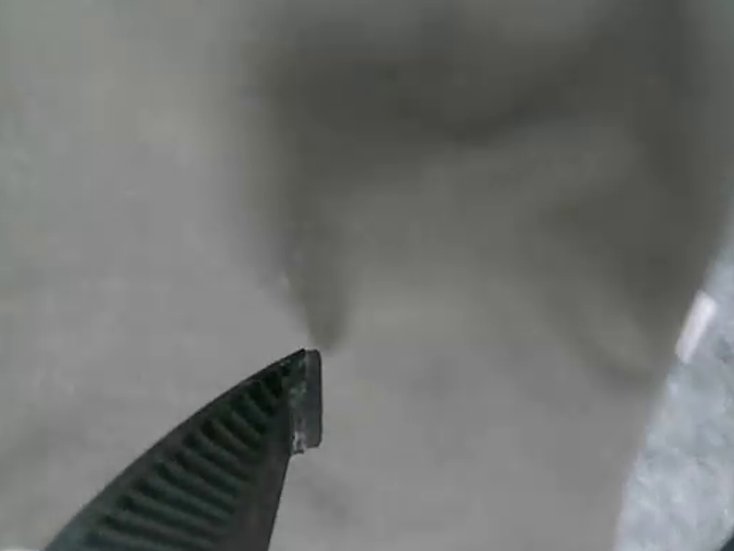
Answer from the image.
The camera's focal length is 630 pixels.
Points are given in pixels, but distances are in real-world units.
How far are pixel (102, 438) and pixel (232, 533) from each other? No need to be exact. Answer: Roughly 3 inches
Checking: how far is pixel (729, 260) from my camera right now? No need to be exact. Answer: Roughly 5 inches
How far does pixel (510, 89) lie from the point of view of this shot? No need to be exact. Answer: Roughly 5 inches
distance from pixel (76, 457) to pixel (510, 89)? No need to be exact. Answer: Roughly 5 inches
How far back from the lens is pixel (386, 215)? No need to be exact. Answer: Roughly 5 inches
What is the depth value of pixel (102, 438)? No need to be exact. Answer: Roughly 6 inches
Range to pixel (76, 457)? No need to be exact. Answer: Roughly 6 inches
